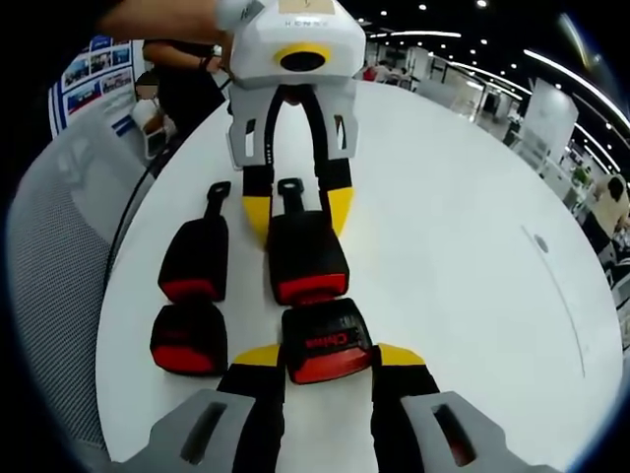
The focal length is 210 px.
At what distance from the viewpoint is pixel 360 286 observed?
0.518ft

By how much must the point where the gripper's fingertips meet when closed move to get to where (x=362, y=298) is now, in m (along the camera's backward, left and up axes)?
(-0.026, -0.027, 0.021)

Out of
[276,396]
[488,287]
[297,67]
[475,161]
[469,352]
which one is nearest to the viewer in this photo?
[276,396]

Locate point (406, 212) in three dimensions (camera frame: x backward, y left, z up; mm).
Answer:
(-217, -93, 34)

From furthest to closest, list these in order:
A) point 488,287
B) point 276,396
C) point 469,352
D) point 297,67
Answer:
point 488,287
point 469,352
point 297,67
point 276,396

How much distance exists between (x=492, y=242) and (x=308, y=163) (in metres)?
0.27

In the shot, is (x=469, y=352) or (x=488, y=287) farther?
(x=488, y=287)

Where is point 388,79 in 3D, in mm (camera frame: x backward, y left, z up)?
(-3570, -1542, 3829)

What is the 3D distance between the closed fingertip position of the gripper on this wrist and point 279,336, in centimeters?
3.4

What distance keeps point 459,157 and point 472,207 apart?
0.20 meters

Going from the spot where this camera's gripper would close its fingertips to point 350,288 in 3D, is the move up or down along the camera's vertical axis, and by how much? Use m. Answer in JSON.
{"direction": "up", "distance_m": 0.027}

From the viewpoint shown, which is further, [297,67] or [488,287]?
[488,287]

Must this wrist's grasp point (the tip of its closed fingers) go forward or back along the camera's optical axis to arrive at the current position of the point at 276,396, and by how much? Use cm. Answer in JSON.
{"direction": "back", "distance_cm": 6.5}

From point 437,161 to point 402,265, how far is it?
265 mm

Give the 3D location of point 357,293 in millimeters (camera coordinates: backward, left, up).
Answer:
(-154, -27, -38)

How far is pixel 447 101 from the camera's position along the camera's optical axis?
883mm

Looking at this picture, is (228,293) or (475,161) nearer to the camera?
(228,293)

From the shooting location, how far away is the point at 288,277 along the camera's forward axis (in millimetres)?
127

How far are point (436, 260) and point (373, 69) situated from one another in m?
5.35

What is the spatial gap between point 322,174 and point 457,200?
20.9 cm

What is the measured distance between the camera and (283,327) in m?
0.11

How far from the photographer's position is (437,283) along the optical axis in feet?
0.53

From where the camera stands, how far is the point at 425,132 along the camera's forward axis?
0.42 meters

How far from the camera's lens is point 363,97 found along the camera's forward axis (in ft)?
2.13

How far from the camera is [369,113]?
469 millimetres

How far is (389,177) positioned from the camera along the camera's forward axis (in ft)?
0.85

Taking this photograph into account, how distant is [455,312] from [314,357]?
0.408 ft
